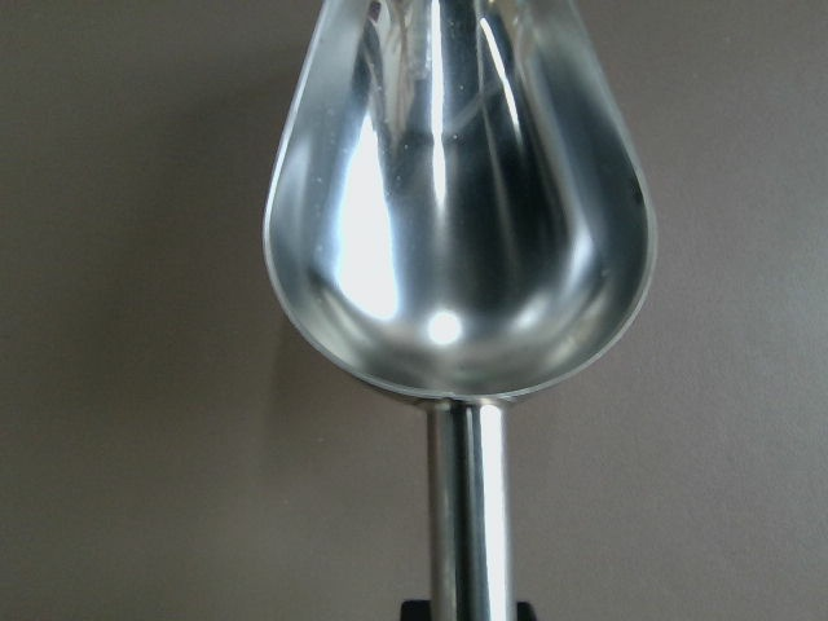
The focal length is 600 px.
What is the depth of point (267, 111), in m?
0.227
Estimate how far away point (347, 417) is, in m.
0.206
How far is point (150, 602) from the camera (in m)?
0.199
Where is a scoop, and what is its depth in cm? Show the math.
Position in the image: (461, 225)
Opposite edges: (285, 310), (637, 310)
Size in pixels = 637 - 285 = 352 px
True size: about 8.6 cm
Distance from the camera = focal length * true size / size in pixels = 600 * 8.6 / 352 = 14.7 cm
